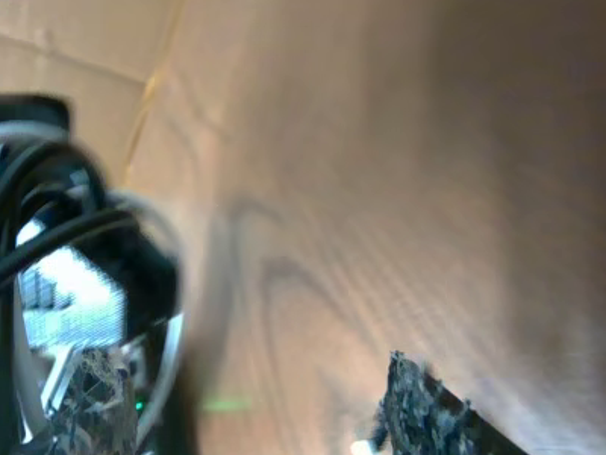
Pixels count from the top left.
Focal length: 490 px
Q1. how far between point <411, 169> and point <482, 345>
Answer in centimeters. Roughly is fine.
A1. 9 centimeters

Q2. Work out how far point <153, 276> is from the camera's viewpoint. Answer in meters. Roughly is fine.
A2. 0.11 meters

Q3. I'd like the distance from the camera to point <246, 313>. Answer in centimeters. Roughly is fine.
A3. 35 centimeters

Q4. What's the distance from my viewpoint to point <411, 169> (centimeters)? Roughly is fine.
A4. 23 centimeters

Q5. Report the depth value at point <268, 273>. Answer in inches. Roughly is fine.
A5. 13 inches

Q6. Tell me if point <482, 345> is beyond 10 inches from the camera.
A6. no

